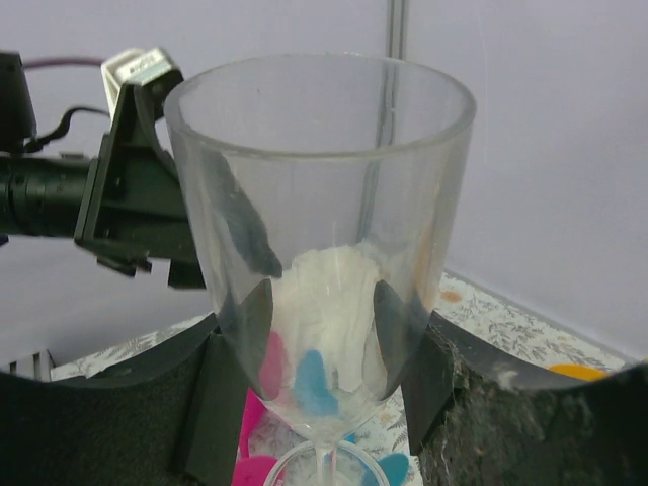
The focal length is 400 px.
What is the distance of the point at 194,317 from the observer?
0.75m

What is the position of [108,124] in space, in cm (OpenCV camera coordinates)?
(-31.9, -18.0, 57.3)

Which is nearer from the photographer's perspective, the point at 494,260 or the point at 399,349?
the point at 399,349

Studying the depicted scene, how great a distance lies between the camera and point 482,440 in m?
0.07

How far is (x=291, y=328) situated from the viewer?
79mm

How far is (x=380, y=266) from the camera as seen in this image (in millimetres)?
72

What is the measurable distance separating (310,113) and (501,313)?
68.8 centimetres

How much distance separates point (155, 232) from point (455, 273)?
70.7cm

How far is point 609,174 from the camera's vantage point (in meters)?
0.56

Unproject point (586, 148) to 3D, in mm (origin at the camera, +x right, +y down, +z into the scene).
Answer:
(383, -147, 579)

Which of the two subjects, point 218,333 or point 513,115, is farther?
point 513,115

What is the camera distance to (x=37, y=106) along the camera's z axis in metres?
0.52

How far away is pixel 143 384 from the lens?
63 millimetres

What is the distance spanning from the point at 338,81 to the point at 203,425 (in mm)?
90

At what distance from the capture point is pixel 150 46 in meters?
0.57

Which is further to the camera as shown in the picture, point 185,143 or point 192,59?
point 192,59

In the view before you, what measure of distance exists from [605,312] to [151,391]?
0.73m
